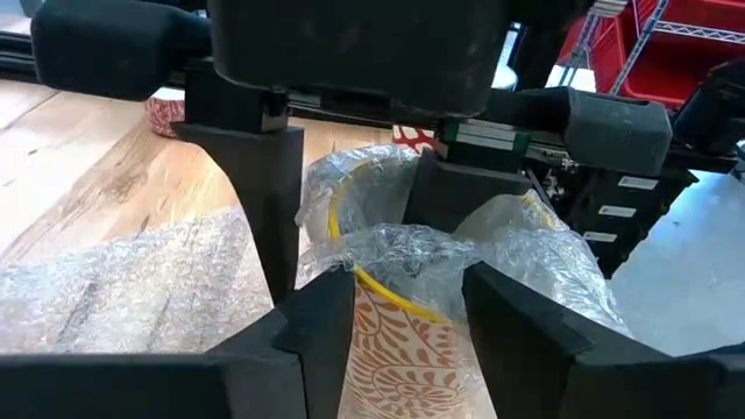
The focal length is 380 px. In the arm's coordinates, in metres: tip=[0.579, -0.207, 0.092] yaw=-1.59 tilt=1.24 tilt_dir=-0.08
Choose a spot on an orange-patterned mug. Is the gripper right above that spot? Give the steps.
Orange-patterned mug: pixel (402, 354)
Spot straight below the gripper: (410, 279)
Gap right in the picture: about 0.001 m
Gap up in the picture: about -0.011 m
Picture right, in the arm's axes = (cos(yaw), sin(yaw)) = (cos(-1.59), sin(-1.59)) = (-0.019, -1.000)
Picture up, in the arm's axes = (-sin(yaw), cos(yaw)) = (1.000, -0.019)
Move = gap right * picture right + gap up * picture up = 0.001 * (-0.019, -1.000) + (-0.011) * (1.000, -0.019) = (-0.011, -0.001) m
Goal = tip + move = (0.579, -0.207) + (-0.011, -0.001) = (0.568, -0.208) m
Length of the move = sqrt((-0.011)^2 + (-0.001)^2) = 0.011 m
Lined up (within 0.02 m)? 0.011 < 0.02, so yes
